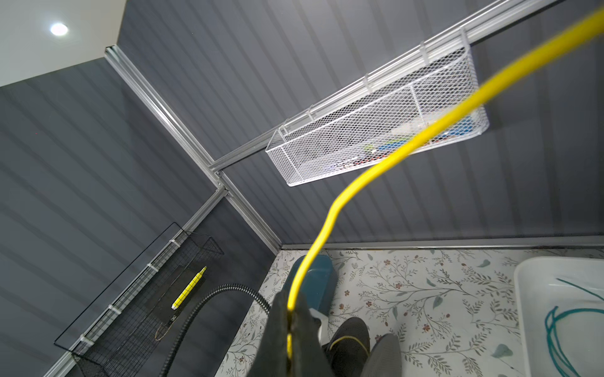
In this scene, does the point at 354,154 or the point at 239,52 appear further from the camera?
the point at 239,52

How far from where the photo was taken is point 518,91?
0.345 meters

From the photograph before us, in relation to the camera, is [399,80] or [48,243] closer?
[399,80]

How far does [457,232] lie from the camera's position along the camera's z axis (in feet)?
1.851

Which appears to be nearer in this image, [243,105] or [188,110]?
[243,105]

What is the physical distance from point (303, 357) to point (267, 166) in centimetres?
68.9

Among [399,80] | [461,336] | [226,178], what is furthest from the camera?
[226,178]

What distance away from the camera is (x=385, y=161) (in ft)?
0.216

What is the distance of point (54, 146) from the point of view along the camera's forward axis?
56.4 centimetres

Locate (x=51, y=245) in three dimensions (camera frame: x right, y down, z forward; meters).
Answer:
(-0.600, 0.146, 0.528)

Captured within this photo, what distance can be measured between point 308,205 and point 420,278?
1.261 feet

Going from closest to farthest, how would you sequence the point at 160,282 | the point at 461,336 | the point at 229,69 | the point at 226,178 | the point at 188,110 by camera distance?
the point at 461,336, the point at 229,69, the point at 160,282, the point at 188,110, the point at 226,178

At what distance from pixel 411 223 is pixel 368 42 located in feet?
1.531

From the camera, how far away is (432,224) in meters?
0.584

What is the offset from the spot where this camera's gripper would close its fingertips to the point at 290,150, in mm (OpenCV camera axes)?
(0, -119, 366)

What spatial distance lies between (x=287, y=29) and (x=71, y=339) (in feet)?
2.796

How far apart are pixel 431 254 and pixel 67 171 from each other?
39.57 inches

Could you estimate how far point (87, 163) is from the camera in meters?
0.607

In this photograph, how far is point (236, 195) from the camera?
910 millimetres

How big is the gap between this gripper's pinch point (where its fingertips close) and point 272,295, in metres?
0.784

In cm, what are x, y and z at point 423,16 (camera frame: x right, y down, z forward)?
(21.2, -25.0, 33.6)

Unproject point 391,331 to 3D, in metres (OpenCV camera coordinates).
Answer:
(0.234, 0.323, 0.493)

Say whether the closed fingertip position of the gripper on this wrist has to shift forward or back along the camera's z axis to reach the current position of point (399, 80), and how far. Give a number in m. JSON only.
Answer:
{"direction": "forward", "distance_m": 0.283}

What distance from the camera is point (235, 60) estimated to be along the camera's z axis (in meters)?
0.532

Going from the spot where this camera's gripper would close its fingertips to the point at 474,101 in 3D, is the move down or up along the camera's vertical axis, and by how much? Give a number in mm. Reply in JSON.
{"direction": "up", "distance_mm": 68}

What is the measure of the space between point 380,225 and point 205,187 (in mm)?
659

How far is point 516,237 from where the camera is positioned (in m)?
0.500
